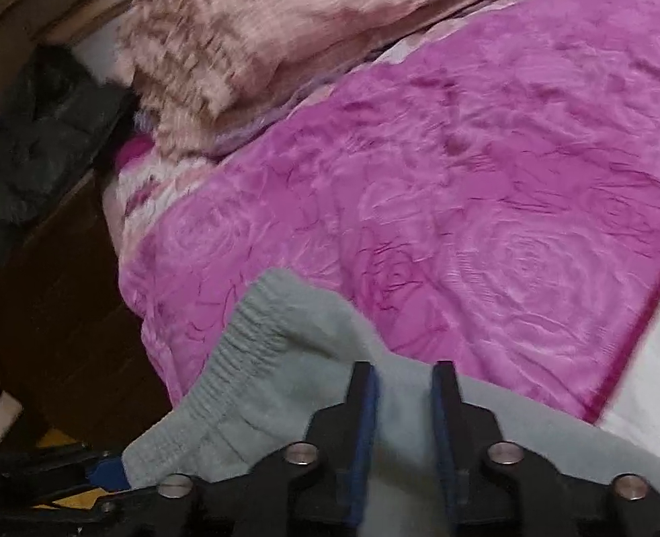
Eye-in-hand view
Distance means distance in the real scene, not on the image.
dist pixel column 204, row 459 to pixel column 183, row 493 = 94 millimeters
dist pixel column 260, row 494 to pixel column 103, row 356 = 804 millimeters
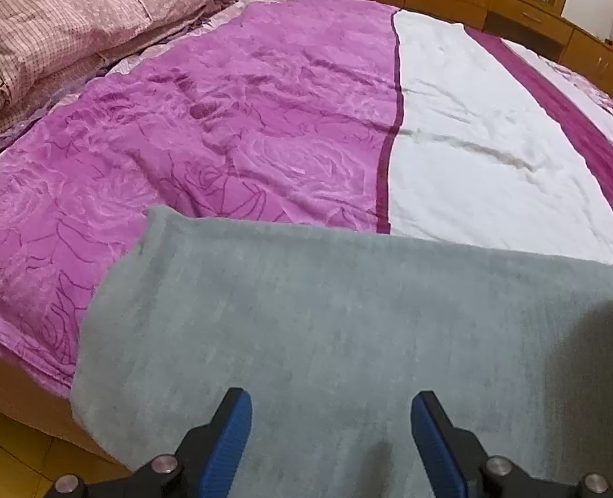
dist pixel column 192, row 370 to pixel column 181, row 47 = 596 millimeters
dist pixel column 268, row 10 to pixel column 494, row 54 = 626 millimeters
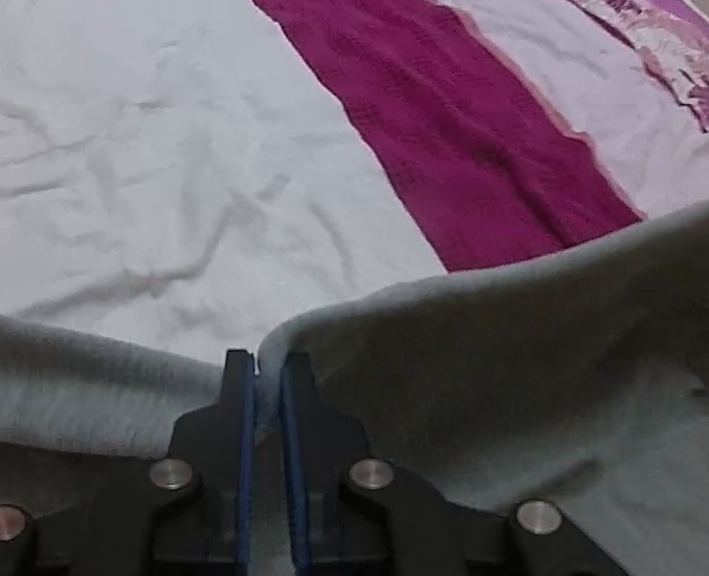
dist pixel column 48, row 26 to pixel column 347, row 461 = 443 millimeters
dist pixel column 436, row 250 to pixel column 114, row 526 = 243 millimeters
